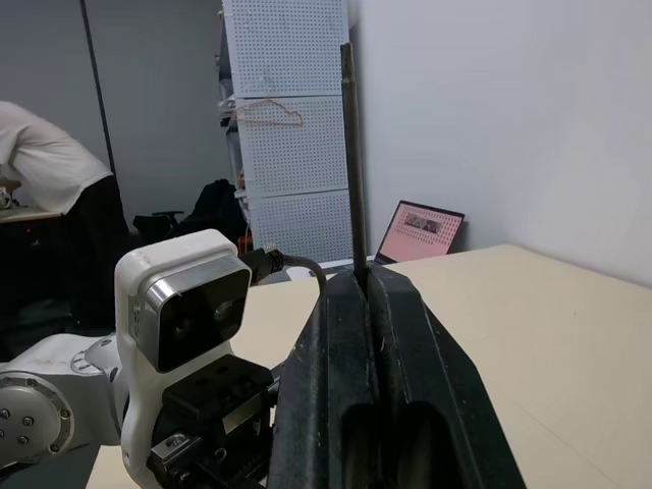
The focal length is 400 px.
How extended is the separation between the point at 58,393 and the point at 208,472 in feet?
0.41

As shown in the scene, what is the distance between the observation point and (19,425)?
218 mm

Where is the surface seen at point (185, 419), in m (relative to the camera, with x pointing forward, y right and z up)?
(0.162, -0.056, -0.071)

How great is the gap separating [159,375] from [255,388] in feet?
0.14

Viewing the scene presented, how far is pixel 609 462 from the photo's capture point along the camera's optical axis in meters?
0.31

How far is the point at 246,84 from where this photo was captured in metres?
1.35

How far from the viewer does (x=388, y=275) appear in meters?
0.09

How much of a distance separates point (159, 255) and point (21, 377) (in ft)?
0.47

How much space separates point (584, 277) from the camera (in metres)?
0.68

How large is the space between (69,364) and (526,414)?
1.224 feet

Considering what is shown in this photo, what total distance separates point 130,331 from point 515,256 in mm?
799

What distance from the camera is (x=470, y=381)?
0.206 feet

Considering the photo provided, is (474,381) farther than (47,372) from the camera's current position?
No

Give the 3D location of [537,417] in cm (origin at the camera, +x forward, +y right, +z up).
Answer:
(36.5, 19.6, -15.8)

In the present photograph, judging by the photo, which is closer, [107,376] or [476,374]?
[476,374]

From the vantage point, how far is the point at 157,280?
0.489 feet

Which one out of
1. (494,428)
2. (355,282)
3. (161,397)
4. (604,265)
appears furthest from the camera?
(604,265)

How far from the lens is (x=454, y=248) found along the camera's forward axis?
106.0cm

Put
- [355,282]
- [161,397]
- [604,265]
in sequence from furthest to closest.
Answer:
[604,265]
[161,397]
[355,282]

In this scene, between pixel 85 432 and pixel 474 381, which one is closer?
pixel 474 381

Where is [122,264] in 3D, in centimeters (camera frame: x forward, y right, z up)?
(15.4, -7.7, -0.8)

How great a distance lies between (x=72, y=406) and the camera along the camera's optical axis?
0.22 meters
